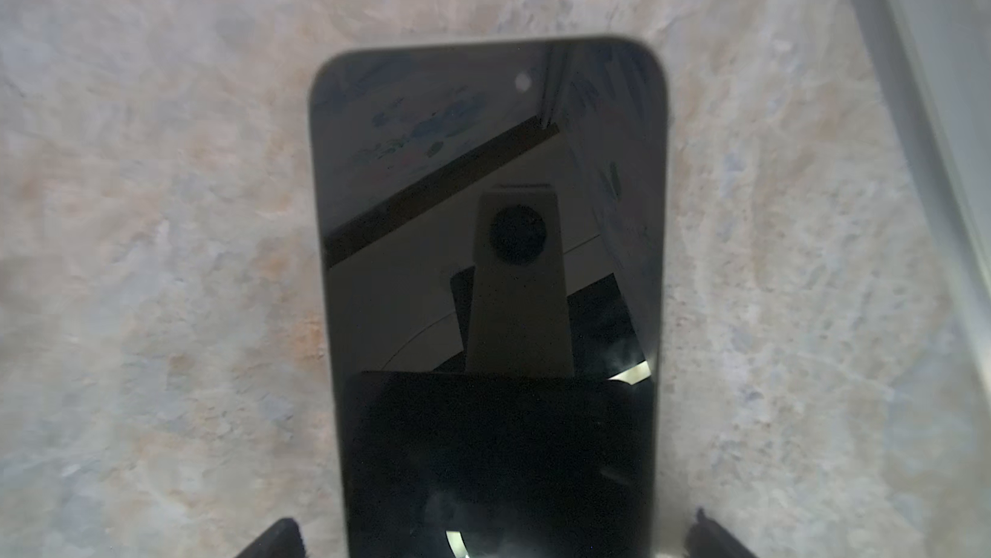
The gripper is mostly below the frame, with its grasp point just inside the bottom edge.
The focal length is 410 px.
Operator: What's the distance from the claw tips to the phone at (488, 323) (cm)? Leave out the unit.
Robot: 4.8
